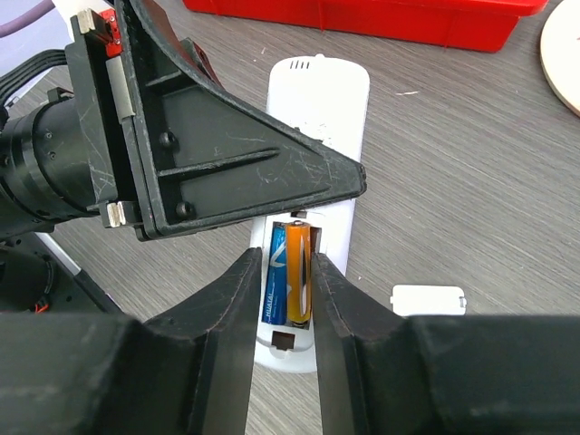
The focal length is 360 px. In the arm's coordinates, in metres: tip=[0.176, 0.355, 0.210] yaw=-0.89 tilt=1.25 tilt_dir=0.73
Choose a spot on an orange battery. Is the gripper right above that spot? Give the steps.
Orange battery: pixel (299, 251)
Where the gripper would land: (284, 260)
Offset right in the image: about 0.007 m
Offset up in the image: about 0.002 m
Image right, in the arm's axes = (cos(yaw), sin(yaw)) = (cos(-0.89), sin(-0.89)) = (0.629, -0.777)
Image up, in the arm's axes = (-sin(yaw), cos(yaw)) = (0.777, 0.629)
Move = offset right * image right + offset up * image up = 0.007 * (0.629, -0.777) + 0.002 * (0.777, 0.629) = (0.006, -0.004) m
Target = tip + move = (0.176, 0.355) + (0.006, -0.004) = (0.182, 0.351) m
Length of the move = sqrt(0.006^2 + (-0.004)^2) = 0.007 m
Lined up (within 0.02 m)? 0.007 < 0.02, so yes
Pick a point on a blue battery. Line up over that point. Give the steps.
Blue battery: pixel (275, 296)
Where the gripper would land: (284, 260)
Offset right in the image: about -0.005 m
Offset up in the image: about -0.015 m
Image right, in the arm's axes = (cos(yaw), sin(yaw)) = (cos(-0.89), sin(-0.89)) = (0.629, -0.777)
Image up, in the arm's axes = (-sin(yaw), cos(yaw)) = (0.777, 0.629)
Move = offset right * image right + offset up * image up = -0.005 * (0.629, -0.777) + (-0.015) * (0.777, 0.629) = (-0.015, -0.006) m
Target = tip + move = (0.176, 0.355) + (-0.015, -0.006) = (0.161, 0.349) m
Length of the move = sqrt((-0.015)^2 + (-0.006)^2) = 0.016 m
Lined up before the move (within 0.02 m)? 0.016 < 0.02, so yes
